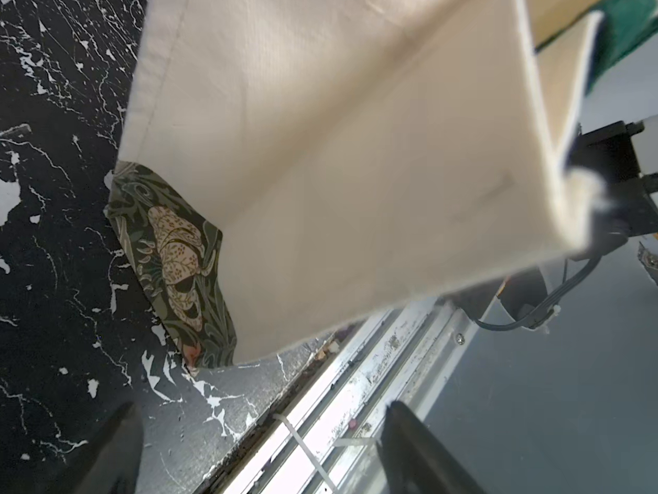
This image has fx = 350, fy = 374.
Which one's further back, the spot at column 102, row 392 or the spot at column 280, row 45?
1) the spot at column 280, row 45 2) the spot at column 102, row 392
2) the spot at column 102, row 392
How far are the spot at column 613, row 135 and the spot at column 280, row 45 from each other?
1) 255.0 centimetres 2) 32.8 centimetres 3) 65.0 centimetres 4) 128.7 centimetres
2) 32.8 centimetres
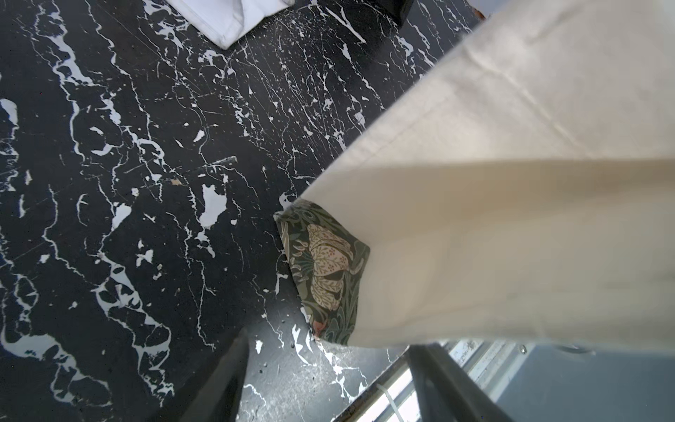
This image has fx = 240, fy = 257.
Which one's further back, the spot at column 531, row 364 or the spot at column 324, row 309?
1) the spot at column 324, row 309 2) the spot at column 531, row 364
2) the spot at column 531, row 364
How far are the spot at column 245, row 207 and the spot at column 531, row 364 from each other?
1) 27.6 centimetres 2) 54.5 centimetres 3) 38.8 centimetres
3) 38.8 centimetres
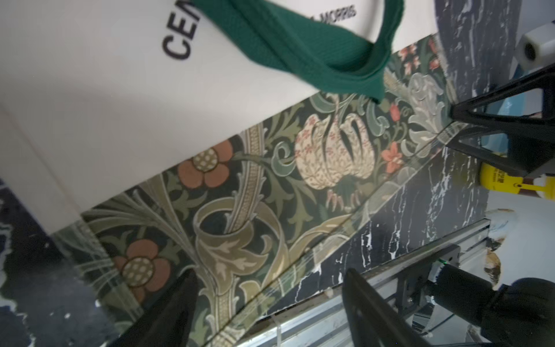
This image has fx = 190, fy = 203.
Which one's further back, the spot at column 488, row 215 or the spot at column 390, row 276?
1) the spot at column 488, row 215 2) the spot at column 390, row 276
1) the spot at column 488, row 215
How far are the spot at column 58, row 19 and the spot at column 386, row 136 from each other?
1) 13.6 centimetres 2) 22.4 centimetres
2) 22.4 centimetres
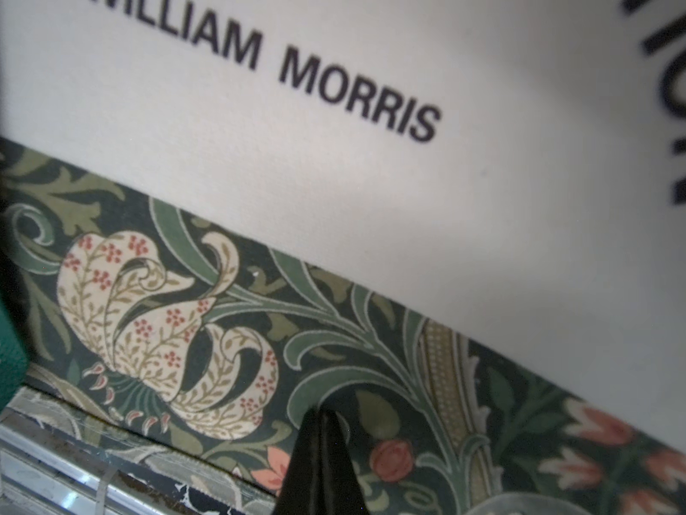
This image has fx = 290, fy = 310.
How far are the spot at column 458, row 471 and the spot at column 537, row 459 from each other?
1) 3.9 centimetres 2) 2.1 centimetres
2) 2.1 centimetres
